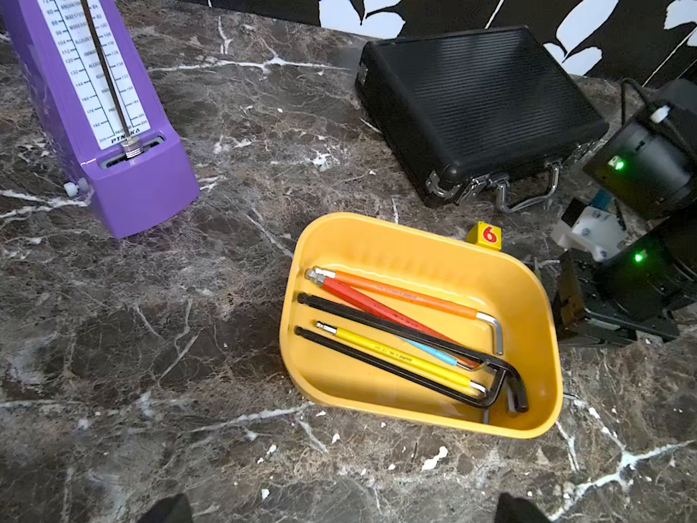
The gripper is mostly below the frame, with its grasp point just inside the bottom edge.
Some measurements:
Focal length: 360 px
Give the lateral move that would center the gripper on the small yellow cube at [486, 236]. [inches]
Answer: For the small yellow cube at [486, 236]: 6.0 in to the right.
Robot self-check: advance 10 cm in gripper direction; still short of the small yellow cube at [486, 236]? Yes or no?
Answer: Yes
